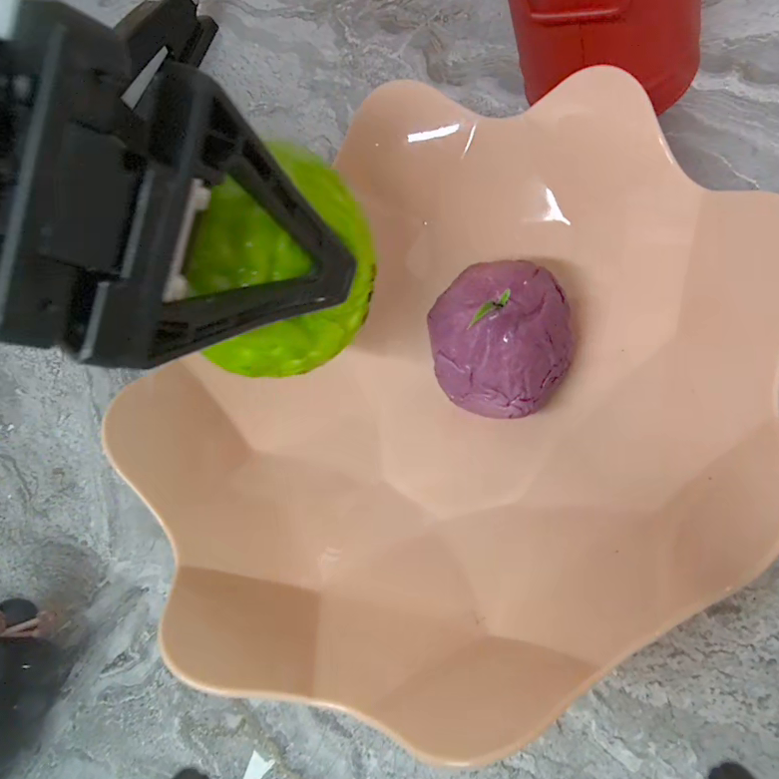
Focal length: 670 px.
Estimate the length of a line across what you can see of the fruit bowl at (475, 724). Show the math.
True size ≈ 22.1 cm
Edges: (261, 698), (694, 181)
Apparent size = √((694 − 261)² + (698 − 181)²) = 674 px
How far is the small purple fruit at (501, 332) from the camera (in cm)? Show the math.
True size ≈ 5.7 cm
Edges: (490, 262), (515, 418)
Apparent size = √((515 − 490)² + (418 − 262)²) = 158 px
Distance from the camera = focal length × true size ÷ apparent size = 670 × 5.7 ÷ 158 = 24.2 cm
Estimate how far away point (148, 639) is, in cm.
29.0
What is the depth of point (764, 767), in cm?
21.1
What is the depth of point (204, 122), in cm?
15.5
